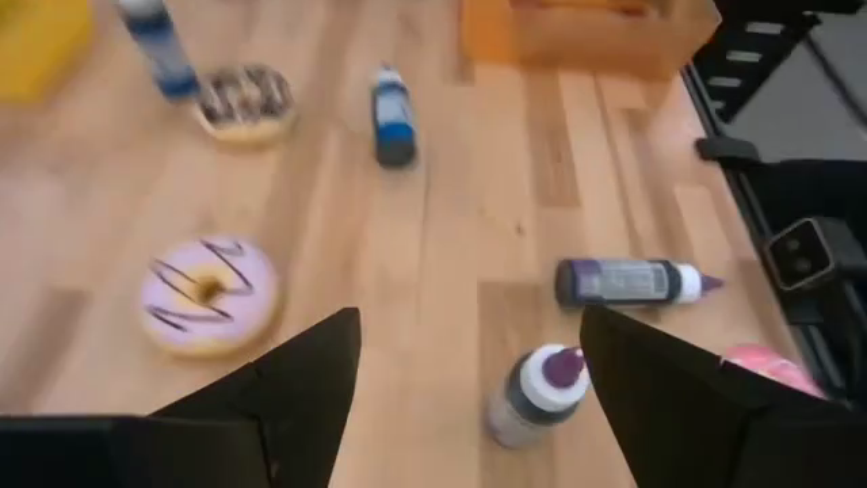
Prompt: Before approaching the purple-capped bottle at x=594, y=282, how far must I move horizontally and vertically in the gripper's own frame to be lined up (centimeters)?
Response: 9.5 centimetres right, 6.7 centimetres down

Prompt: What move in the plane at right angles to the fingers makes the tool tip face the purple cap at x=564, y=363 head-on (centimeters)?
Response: 4.4 centimetres right, 5.4 centimetres down

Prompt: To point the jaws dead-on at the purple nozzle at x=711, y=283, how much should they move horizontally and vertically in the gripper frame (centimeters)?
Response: 18.9 centimetres right, 7.7 centimetres down

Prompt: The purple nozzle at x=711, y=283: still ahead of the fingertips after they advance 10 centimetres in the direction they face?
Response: yep

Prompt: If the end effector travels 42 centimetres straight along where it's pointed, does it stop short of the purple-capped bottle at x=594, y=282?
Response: nope

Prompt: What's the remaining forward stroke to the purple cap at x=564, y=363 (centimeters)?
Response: 6.2 centimetres

